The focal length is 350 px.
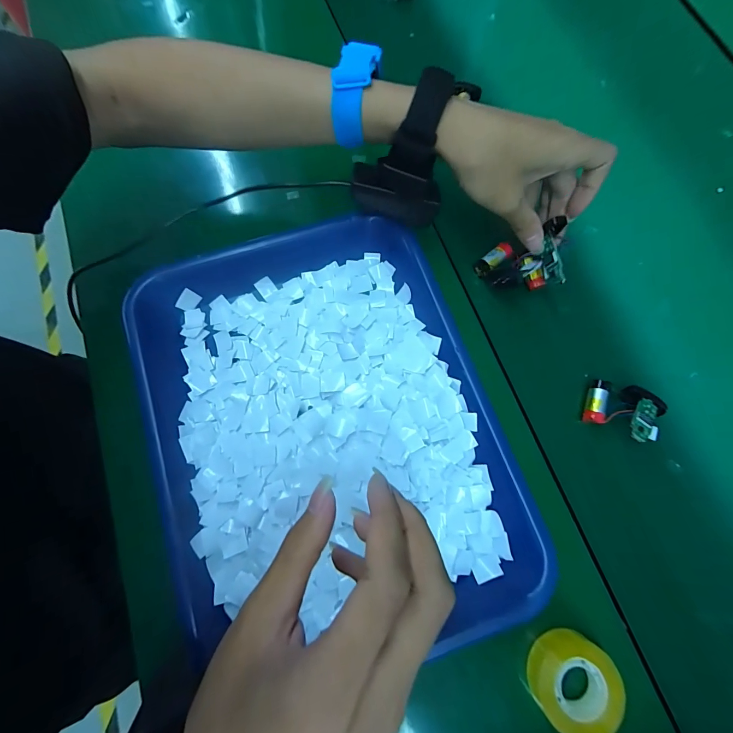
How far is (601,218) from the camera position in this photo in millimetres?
357

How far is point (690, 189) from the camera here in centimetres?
37.0

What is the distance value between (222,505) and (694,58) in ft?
2.163

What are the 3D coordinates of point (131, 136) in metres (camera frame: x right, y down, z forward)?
(-0.173, -0.170, 0.261)

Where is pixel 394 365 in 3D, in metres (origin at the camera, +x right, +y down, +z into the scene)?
(0.023, -0.001, 0.293)

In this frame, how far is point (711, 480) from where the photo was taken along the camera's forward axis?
291 mm

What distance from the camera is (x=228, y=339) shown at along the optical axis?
1.016 feet

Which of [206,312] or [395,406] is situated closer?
[395,406]

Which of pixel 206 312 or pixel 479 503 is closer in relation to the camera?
pixel 479 503

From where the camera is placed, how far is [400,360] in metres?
0.294

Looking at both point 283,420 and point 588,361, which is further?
point 588,361

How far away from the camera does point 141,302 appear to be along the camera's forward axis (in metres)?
0.298

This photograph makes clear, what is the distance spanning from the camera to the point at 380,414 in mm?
272

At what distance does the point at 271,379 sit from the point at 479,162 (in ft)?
0.728

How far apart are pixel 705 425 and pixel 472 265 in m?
0.243

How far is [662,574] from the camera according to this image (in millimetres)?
277

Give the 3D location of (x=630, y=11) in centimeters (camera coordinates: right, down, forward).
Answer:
(29.7, -40.0, 39.8)

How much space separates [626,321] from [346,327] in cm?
25.6

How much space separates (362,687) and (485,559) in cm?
17.3

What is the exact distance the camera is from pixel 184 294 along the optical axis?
1.013 ft

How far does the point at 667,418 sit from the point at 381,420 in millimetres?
247
